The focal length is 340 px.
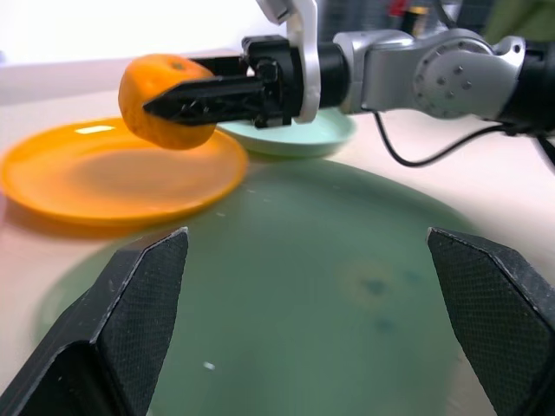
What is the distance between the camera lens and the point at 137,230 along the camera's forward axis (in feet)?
0.793

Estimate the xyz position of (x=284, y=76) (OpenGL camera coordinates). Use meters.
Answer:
(0.004, 0.092, -0.236)

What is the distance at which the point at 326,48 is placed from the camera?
25.1cm

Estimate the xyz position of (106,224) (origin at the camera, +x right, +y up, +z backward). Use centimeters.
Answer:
(-11.6, -1.1, -23.1)

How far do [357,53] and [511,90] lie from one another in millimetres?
111

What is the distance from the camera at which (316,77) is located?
24.0 centimetres

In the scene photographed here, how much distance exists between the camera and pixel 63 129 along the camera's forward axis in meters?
0.326

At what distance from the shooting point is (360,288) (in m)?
0.227

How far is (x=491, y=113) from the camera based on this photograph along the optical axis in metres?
0.251

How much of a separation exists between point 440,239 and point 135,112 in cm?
20.9

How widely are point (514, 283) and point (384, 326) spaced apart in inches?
5.77

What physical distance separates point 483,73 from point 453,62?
22 millimetres

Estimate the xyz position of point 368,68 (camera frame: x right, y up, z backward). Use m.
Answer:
(0.068, 0.105, -0.252)

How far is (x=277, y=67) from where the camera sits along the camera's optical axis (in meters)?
0.235

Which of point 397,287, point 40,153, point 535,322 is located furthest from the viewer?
point 40,153

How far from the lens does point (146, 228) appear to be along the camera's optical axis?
243 mm

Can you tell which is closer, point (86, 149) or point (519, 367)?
point (519, 367)

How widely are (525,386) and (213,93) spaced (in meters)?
0.210

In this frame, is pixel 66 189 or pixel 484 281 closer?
pixel 484 281

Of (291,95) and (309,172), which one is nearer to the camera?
(291,95)

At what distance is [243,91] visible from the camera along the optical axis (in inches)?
8.86

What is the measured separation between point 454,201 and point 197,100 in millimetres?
265

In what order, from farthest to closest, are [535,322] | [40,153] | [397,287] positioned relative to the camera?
[40,153], [397,287], [535,322]
